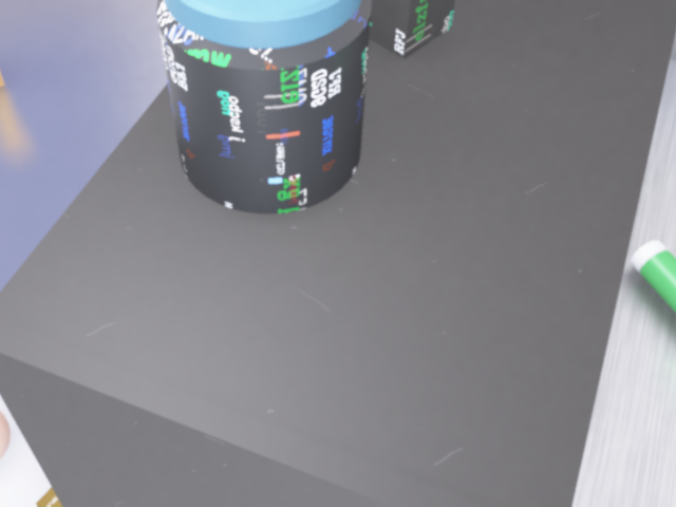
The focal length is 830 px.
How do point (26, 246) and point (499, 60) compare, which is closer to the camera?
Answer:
point (499, 60)
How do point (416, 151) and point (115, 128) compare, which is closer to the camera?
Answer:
point (416, 151)
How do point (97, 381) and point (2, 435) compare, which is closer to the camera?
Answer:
point (97, 381)
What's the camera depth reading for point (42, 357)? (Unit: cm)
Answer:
31.3
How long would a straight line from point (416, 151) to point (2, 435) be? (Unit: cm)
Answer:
55.6
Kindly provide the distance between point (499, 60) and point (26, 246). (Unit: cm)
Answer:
164.5
